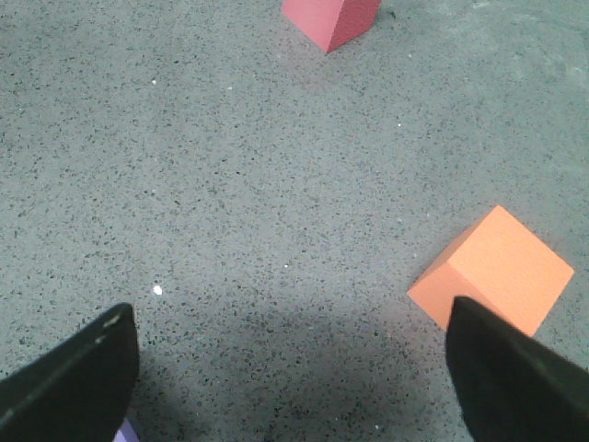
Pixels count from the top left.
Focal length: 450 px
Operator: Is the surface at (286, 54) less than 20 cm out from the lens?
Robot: Nope.
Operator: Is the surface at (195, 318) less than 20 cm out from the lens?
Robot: Nope.
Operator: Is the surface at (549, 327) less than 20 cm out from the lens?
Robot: Nope.
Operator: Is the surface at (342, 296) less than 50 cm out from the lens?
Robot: Yep.
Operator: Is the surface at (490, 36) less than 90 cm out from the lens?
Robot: Yep.
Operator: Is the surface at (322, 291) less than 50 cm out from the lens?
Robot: Yep.
